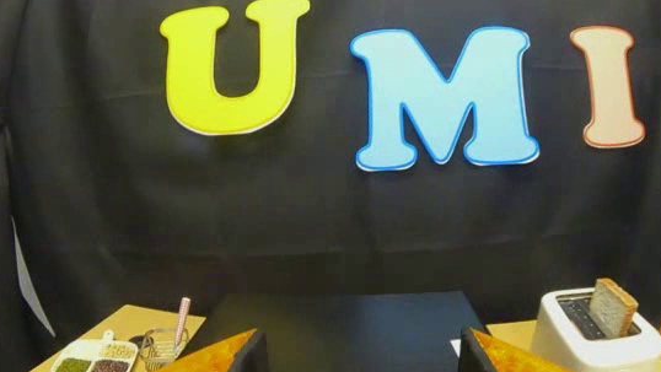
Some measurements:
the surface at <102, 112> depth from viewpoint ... 0.795 m
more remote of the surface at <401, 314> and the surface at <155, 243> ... The surface at <155, 243>
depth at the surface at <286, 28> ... 0.734 m
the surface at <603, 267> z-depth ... 0.709 m
